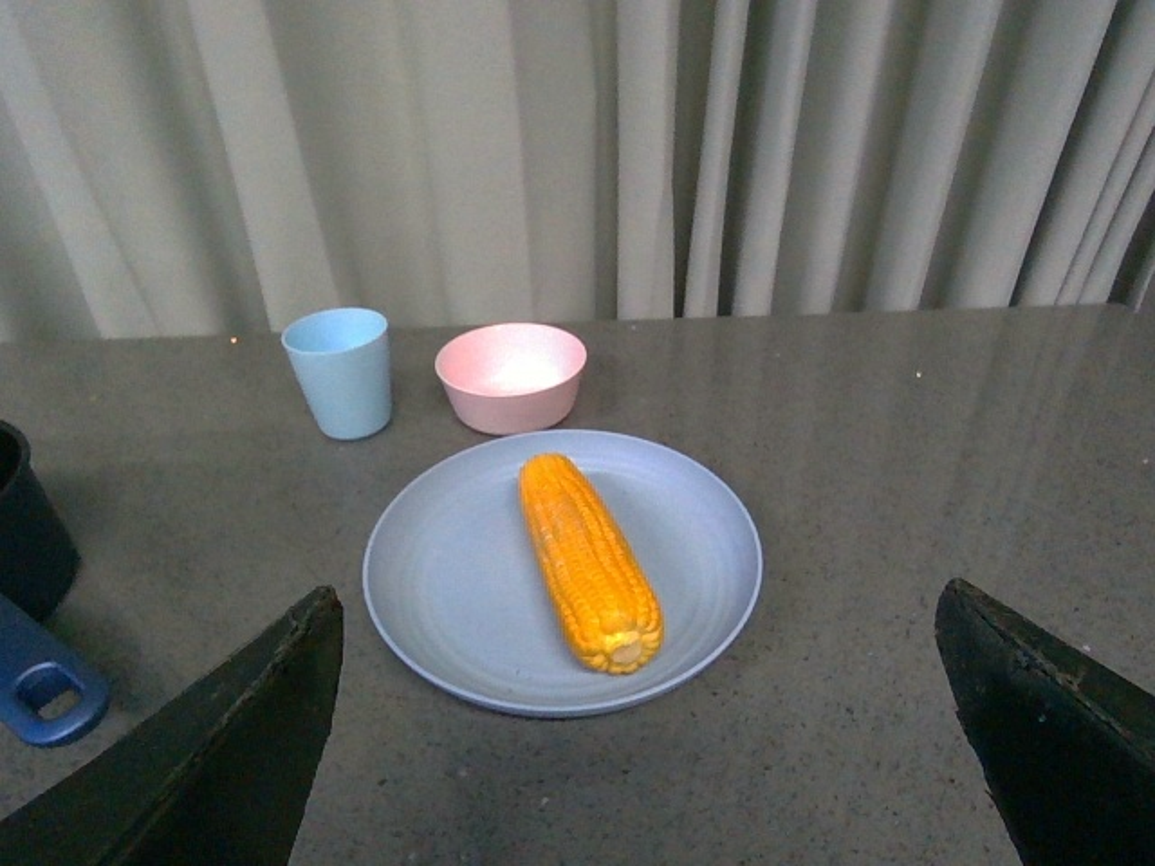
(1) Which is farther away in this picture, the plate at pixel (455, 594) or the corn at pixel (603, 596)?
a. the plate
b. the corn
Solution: a. the plate
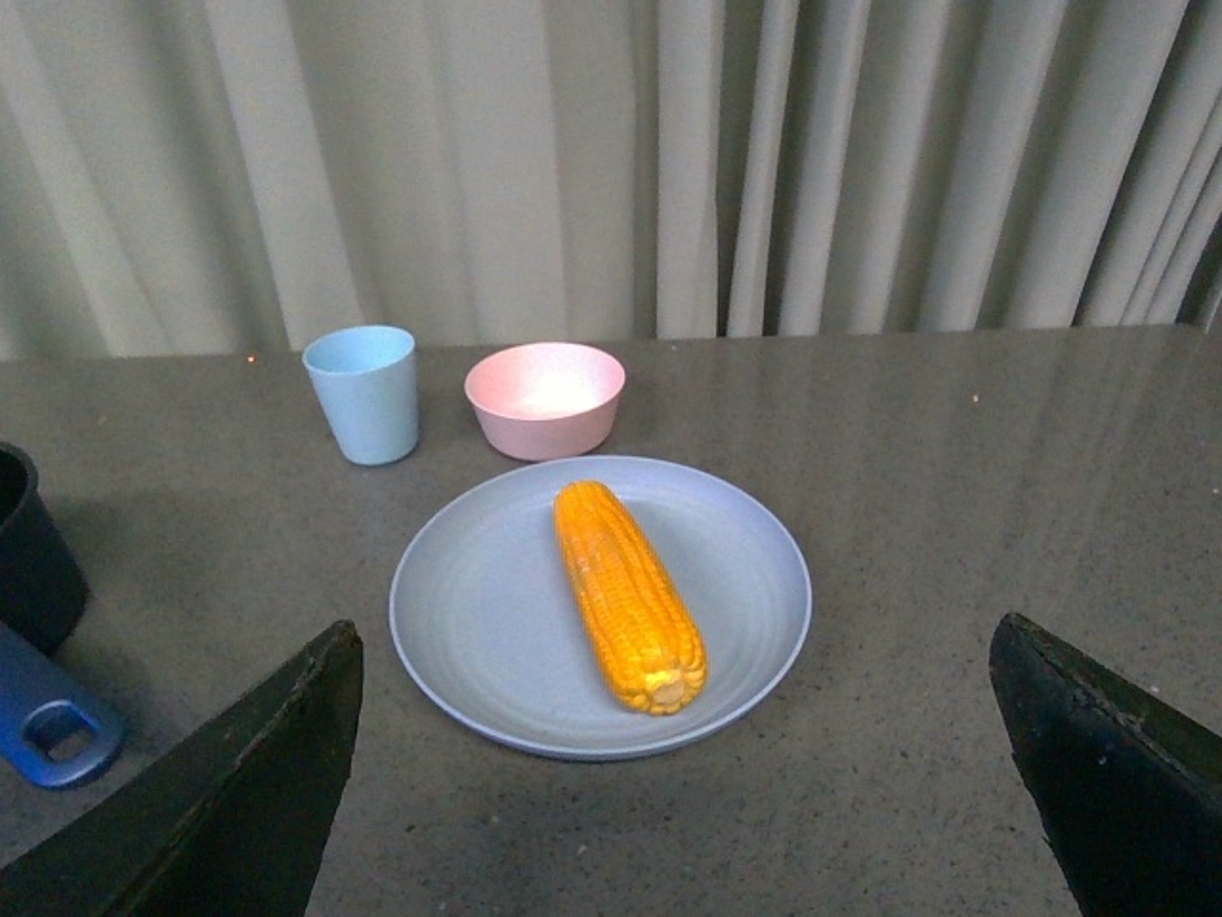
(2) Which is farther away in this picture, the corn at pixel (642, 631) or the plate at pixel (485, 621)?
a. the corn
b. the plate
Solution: b. the plate
